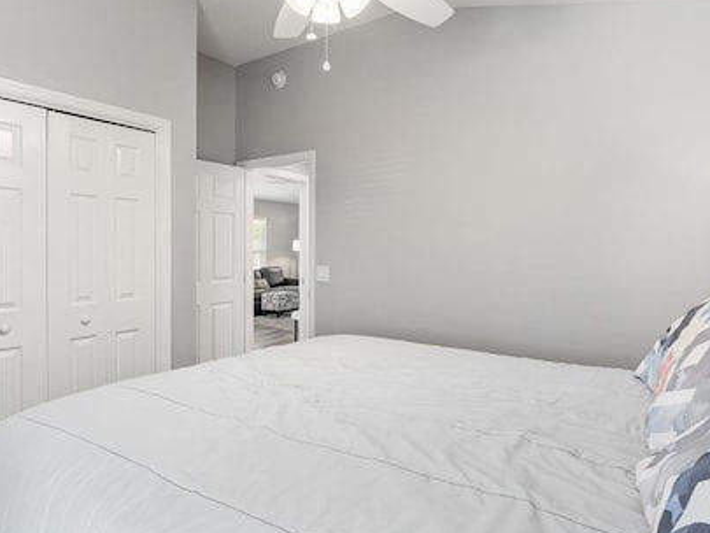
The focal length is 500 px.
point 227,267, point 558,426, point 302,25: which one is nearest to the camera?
point 558,426

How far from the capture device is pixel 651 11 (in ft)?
8.15

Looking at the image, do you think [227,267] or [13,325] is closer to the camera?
[13,325]

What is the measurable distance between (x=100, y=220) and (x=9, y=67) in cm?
82

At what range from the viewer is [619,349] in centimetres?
262

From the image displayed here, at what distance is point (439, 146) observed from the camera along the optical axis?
313 cm

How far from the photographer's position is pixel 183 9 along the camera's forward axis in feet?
9.96

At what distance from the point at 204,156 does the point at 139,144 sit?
111 centimetres

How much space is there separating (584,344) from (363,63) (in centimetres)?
229

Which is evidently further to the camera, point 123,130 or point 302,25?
point 123,130

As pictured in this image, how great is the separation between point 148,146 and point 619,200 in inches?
105

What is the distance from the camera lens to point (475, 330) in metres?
3.02

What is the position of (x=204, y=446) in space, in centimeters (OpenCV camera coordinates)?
(-34, 41, 115)

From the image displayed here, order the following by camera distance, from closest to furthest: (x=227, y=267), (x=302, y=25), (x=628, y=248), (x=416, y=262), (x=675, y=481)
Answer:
(x=675, y=481), (x=302, y=25), (x=628, y=248), (x=416, y=262), (x=227, y=267)

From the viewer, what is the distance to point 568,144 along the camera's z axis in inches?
107

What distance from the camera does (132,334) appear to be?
2.90 metres

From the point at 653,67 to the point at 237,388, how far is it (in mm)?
2517

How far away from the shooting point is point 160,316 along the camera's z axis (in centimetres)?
304

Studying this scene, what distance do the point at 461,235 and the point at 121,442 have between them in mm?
2319

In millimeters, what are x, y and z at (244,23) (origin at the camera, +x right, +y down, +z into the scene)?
(-760, -1677, 3407)

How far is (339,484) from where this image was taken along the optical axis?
97cm

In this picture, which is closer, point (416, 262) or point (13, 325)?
point (13, 325)

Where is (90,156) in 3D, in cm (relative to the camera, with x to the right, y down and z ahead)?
(-142, -59, 267)
